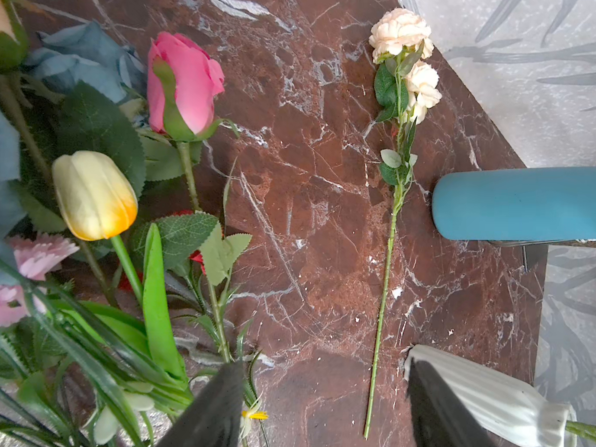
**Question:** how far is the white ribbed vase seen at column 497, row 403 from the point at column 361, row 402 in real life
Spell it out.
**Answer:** Fifteen centimetres

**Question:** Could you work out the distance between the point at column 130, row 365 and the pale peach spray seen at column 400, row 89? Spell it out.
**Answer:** Thirty-seven centimetres

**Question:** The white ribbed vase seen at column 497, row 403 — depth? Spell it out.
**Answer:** Thirty centimetres

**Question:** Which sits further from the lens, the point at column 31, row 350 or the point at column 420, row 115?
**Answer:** The point at column 420, row 115

